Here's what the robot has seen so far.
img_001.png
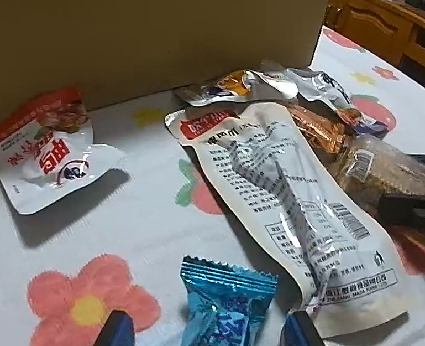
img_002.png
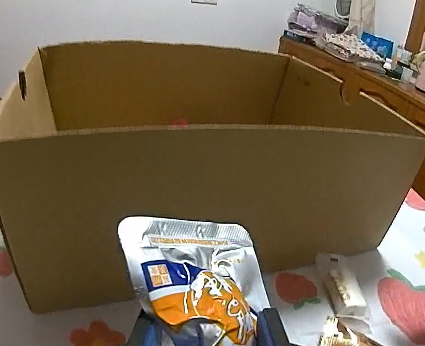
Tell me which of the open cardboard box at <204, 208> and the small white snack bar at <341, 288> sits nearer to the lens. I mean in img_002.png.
Looks like the open cardboard box.
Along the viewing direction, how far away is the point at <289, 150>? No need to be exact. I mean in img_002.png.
I'd say 183 mm.
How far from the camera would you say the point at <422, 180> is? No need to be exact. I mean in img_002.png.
Approximately 1302 mm.
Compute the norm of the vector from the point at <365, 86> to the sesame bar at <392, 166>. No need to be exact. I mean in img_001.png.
Around 173 mm.
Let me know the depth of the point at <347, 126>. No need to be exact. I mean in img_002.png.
It's about 328 mm away.
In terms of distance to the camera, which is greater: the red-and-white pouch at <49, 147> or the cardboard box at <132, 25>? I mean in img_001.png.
The cardboard box is further.
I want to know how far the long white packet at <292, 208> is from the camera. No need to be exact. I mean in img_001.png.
Depth: 152 mm.
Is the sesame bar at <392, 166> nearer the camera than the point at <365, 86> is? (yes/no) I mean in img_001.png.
Yes.
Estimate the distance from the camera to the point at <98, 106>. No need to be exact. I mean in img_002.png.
The point at <98, 106> sits about 359 mm away.
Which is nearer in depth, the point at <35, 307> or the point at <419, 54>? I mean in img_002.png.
The point at <35, 307> is closer to the camera.
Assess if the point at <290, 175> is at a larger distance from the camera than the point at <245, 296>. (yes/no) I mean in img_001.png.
Yes.
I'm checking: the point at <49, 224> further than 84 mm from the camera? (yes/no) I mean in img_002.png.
Yes.
